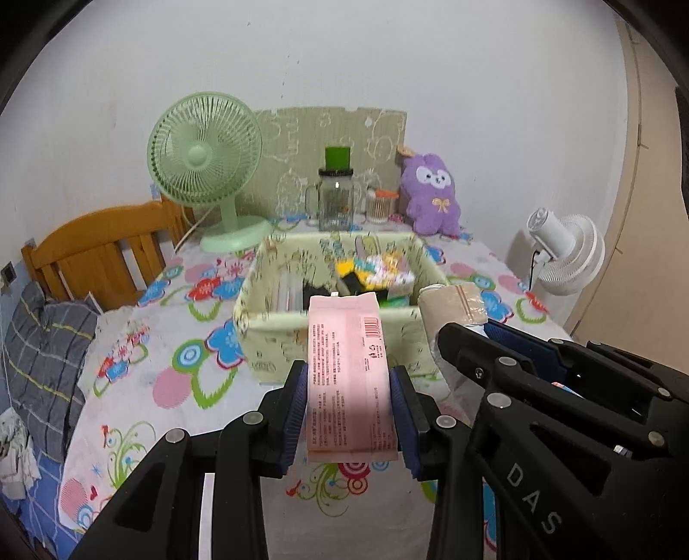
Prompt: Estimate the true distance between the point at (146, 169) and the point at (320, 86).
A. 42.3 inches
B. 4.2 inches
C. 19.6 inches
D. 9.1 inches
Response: C. 19.6 inches

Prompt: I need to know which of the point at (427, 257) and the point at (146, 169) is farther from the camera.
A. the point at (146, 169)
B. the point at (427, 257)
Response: A. the point at (146, 169)

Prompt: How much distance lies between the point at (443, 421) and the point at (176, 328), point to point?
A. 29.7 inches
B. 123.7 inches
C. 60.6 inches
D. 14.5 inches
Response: D. 14.5 inches

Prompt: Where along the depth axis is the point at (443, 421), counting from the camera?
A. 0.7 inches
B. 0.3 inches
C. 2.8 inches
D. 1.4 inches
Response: C. 2.8 inches

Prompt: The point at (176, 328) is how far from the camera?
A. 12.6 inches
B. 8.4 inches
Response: A. 12.6 inches

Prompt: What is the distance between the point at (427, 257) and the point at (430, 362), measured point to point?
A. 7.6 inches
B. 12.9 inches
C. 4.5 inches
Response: C. 4.5 inches

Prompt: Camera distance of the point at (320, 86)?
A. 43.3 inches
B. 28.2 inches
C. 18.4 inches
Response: C. 18.4 inches

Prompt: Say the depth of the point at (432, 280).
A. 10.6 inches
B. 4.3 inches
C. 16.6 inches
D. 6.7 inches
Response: A. 10.6 inches

